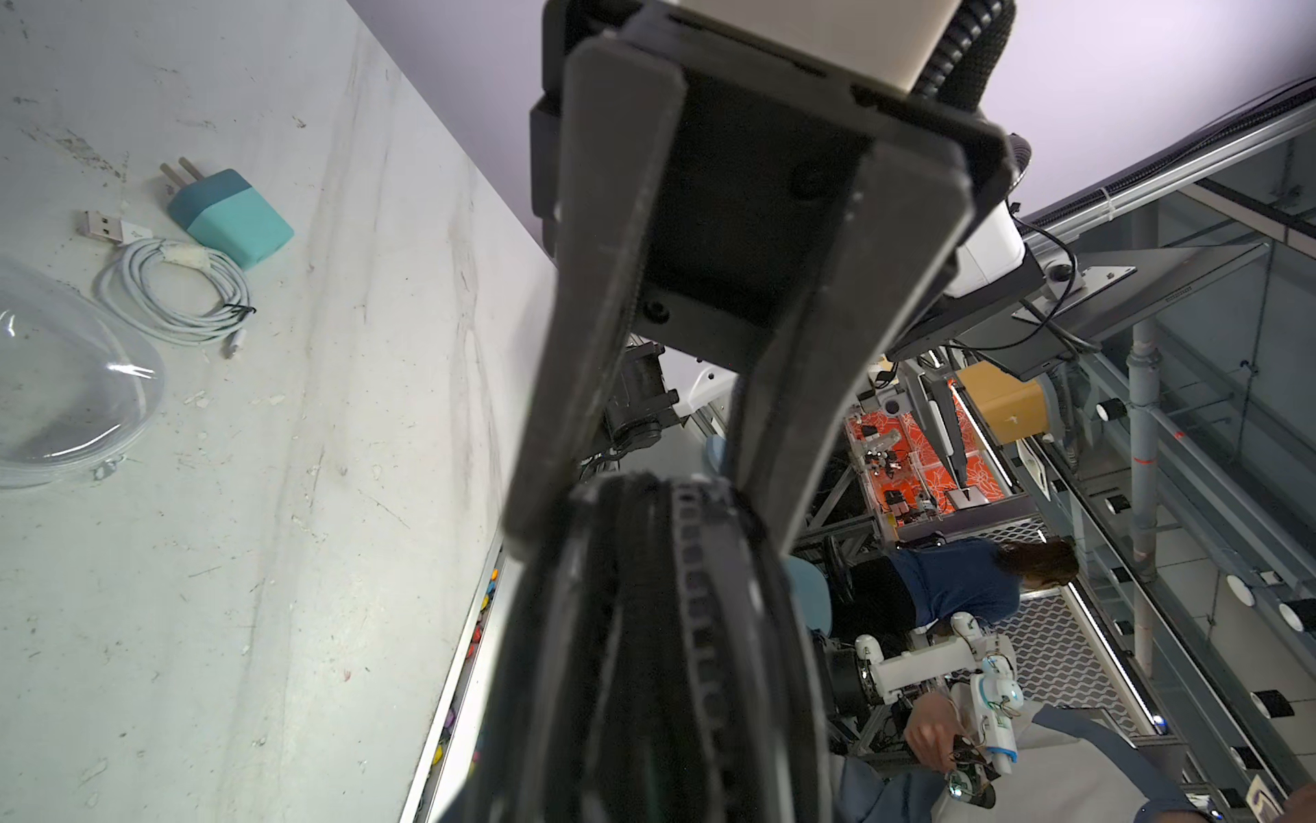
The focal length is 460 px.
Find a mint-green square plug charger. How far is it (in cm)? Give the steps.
Position in the image: (221, 210)
Edges: (192, 236), (246, 181)
Span in the image = √((246 − 192)² + (236 − 181)²) = 77 px
True span ≈ 4.5 cm
Depth = focal length × true span ÷ span in the image = 460 × 4.5 ÷ 77 = 26.9 cm
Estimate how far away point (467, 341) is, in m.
0.456
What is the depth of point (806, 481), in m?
0.074
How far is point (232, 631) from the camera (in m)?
0.235
